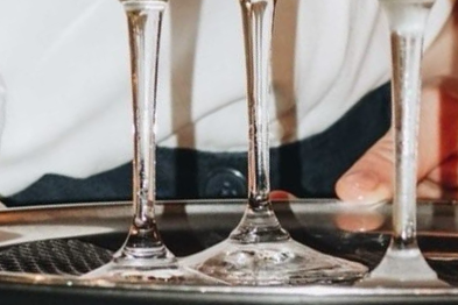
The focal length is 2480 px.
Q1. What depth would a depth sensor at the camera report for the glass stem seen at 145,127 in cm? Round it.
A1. About 89 centimetres

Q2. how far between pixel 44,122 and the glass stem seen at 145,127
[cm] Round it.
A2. About 21 centimetres

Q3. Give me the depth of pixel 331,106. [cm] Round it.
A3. About 117 centimetres

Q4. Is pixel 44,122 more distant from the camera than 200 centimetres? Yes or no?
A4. No

